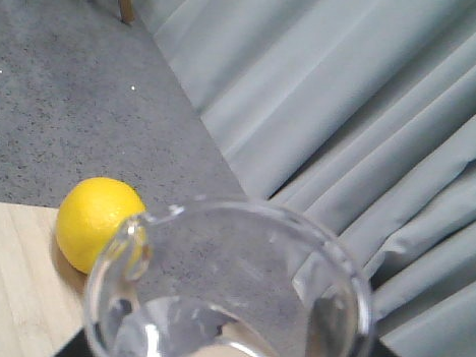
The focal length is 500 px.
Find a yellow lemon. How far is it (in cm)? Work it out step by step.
Location: (98, 223)
Edge pixels: (62, 253), (125, 182)
Span in the image = sqrt((125 - 62)^2 + (253 - 182)^2) = 95 px
Actual span ≈ 6.7 cm
Depth = focal length * actual span / span in the image = 500 * 6.7 / 95 = 35.3 cm
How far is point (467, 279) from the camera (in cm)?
54.7
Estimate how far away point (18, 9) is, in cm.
60.5
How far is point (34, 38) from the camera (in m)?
0.587
